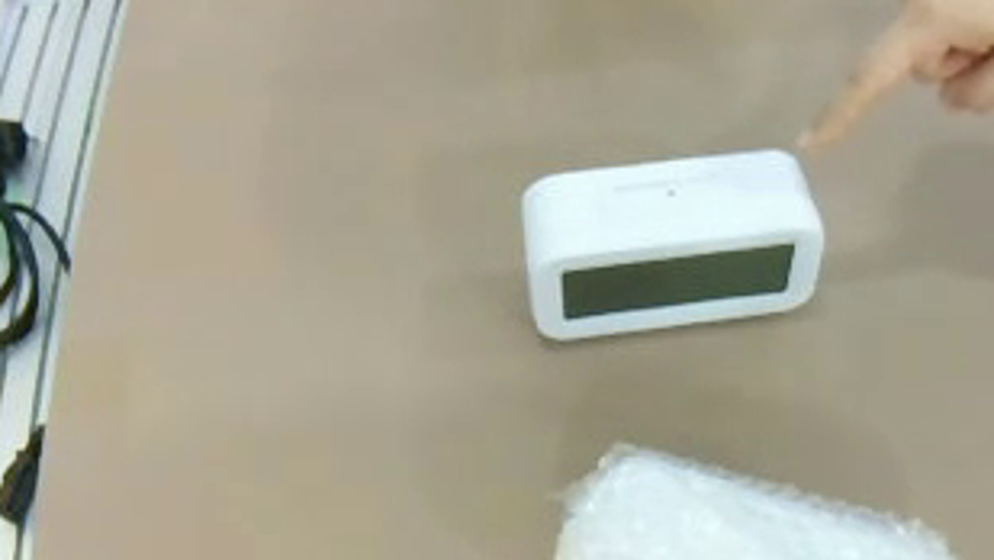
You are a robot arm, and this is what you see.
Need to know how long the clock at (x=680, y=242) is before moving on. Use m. roughly 0.132 metres
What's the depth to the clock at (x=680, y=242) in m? roughly 0.517 metres
